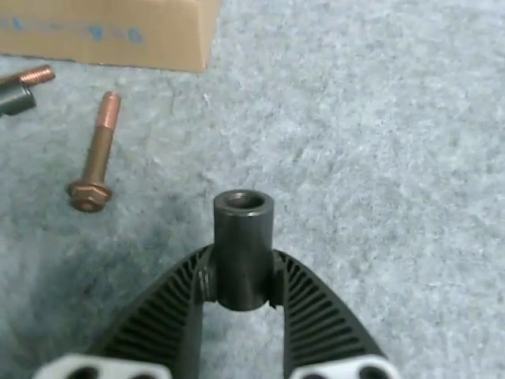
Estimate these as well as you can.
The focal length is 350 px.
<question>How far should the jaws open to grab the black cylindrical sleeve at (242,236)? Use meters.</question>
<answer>~0.018 meters</answer>
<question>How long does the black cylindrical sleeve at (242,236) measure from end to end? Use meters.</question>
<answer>~0.040 meters</answer>
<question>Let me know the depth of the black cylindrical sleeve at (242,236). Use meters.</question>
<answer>~0.107 meters</answer>
